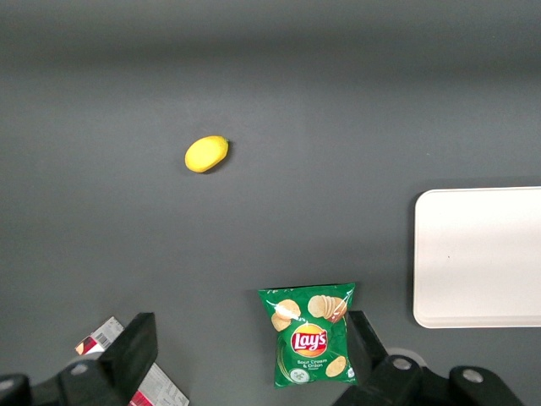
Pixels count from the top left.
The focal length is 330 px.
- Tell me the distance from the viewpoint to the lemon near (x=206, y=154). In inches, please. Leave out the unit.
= 22
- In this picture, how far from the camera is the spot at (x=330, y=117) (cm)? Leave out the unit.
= 57
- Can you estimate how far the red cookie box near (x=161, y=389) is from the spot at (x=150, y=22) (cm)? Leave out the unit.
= 66
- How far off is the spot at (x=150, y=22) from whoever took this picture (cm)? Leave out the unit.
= 56
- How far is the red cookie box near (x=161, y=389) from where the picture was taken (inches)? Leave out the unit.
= 24
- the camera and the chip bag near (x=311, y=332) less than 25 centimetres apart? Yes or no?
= no
